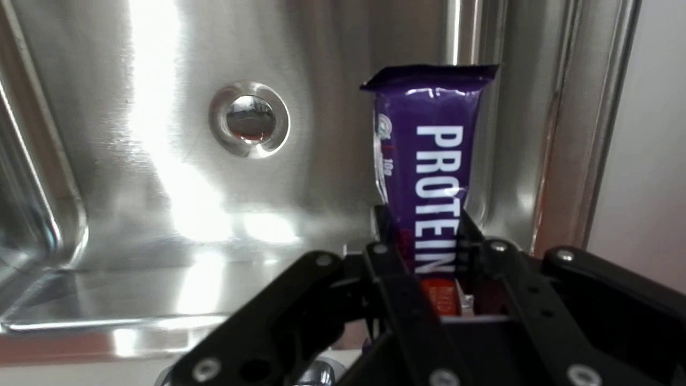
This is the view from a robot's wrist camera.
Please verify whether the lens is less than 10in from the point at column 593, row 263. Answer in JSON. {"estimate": true}
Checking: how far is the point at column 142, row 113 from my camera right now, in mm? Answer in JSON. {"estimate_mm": 329}
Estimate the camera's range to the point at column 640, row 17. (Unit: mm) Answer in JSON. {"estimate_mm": 207}
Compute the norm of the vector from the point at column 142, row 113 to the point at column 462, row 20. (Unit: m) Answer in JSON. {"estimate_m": 0.27}
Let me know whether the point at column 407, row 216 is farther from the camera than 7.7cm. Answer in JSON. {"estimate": true}
